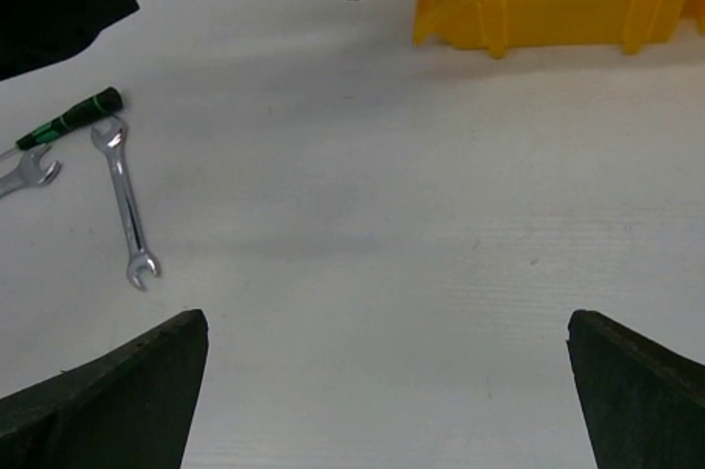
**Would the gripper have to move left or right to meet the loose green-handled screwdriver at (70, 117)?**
I'm going with left.

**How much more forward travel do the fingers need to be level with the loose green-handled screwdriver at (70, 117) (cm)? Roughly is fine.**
31 cm along the approach axis.

